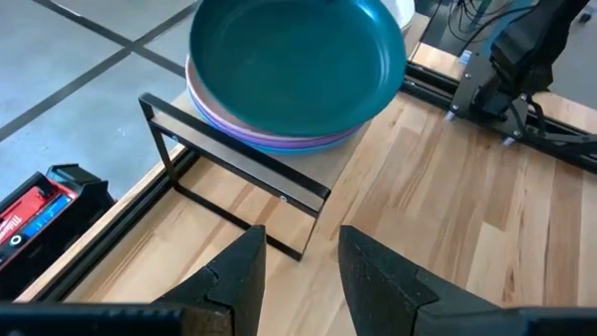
> Please tell me the depth of the green plate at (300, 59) as seen from the camera.
34.0 centimeters
> In the wrist camera image, does the gripper need to move up or down to point straight at the green plate?
up
